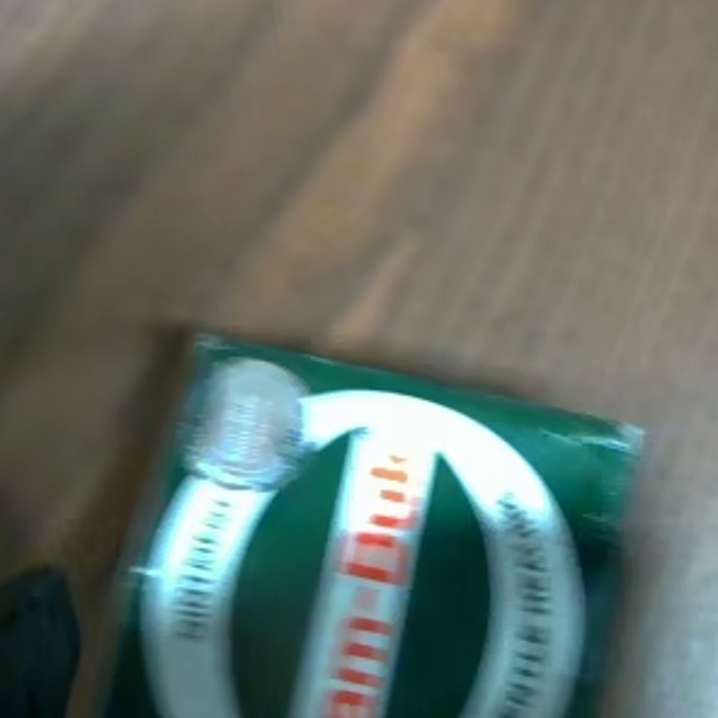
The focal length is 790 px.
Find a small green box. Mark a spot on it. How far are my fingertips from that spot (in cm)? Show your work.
Where the fingertips would meet: pixel (425, 615), depth ≈ 9.5 cm
Small green box: pixel (369, 573), depth ≈ 10.4 cm
Forward = object depth - fingertip depth = 10.4 - 9.5 = 0.9 cm
Right of the fingertips ≈ -0.7 cm
Down from the fingertips ≈ -0.2 cm
Straight-line distance = sqrt(forward^2 + right^2 + down^2) = sqrt(0.9^2 + (-0.7)^2 + (-0.2)^2) = 1.2 cm
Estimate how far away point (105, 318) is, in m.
0.140
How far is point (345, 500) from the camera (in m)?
0.107
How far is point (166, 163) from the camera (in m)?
0.148
